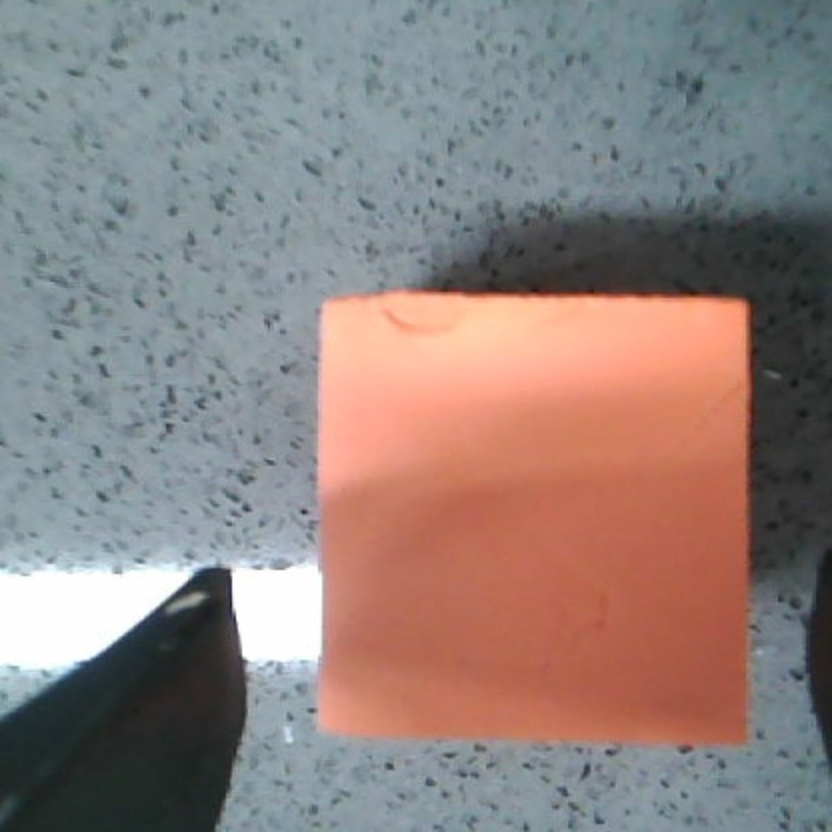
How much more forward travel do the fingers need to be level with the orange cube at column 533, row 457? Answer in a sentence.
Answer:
Ignoring sideways offset, the orange cube at column 533, row 457 is ahead of the fingertips along the tool axis by 0.9 centimetres.
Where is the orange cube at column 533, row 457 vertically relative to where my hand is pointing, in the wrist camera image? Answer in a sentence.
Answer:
In the gripper frame, the vertical correction needed to align with the orange cube at column 533, row 457 is 1.9 centimetres up.
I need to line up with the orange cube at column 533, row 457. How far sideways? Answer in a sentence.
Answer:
The arm's lateral step to align the jaws with the orange cube at column 533, row 457 is 0.1 centimetres to the left.
